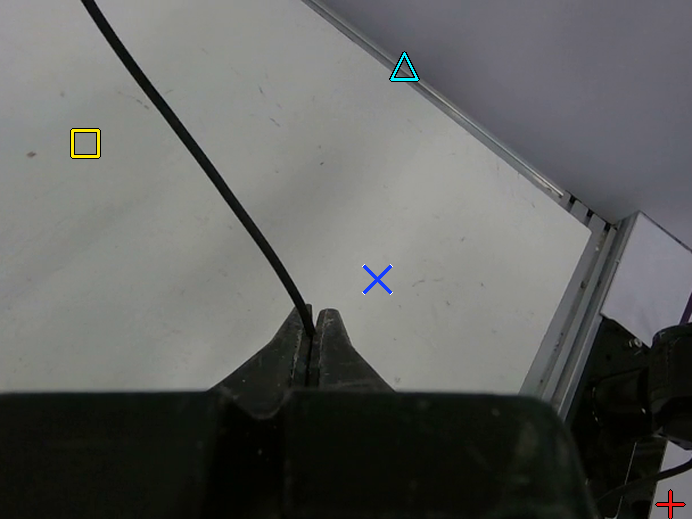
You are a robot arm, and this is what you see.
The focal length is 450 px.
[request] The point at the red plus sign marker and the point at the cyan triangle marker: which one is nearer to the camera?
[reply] point at the red plus sign marker
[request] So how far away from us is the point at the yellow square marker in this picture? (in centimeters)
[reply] 40.1
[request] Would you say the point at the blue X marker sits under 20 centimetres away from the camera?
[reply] no
